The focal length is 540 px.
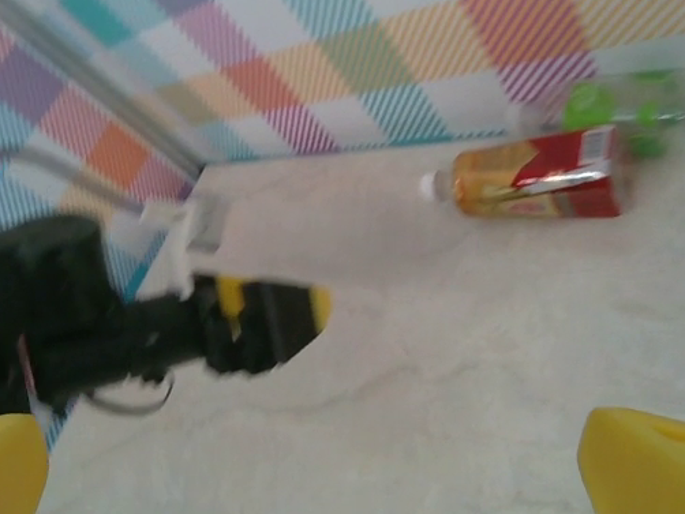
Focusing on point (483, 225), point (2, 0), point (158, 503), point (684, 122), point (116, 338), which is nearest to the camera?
point (116, 338)

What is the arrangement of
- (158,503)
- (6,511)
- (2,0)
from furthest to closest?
(2,0), (158,503), (6,511)

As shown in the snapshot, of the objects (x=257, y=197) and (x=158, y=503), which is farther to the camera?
(x=257, y=197)

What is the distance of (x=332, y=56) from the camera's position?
59.8 cm

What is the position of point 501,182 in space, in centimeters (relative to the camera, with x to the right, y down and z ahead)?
(13.9, -6.6, 47.9)

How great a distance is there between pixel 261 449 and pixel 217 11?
0.485m

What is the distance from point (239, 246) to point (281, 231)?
76mm

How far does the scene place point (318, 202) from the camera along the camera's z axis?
0.704m

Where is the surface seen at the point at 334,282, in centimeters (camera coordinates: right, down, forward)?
(-0.9, 2.9, 61.3)

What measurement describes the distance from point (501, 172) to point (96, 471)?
607 mm

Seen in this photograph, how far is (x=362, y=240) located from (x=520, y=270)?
19.1 centimetres

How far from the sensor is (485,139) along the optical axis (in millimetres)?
602

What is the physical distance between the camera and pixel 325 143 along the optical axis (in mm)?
764

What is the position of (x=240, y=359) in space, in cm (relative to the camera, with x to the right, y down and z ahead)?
(-7.0, 7.0, 36.8)

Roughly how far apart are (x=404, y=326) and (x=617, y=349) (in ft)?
0.605

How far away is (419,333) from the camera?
519mm

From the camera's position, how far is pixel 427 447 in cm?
45.7

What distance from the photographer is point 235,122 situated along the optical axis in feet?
2.628

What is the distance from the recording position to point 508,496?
1.332ft

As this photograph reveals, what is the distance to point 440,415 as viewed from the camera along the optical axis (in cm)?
46.6

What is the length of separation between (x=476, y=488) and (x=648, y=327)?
175 mm

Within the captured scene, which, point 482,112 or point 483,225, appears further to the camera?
point 482,112

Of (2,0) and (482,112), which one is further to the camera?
(2,0)
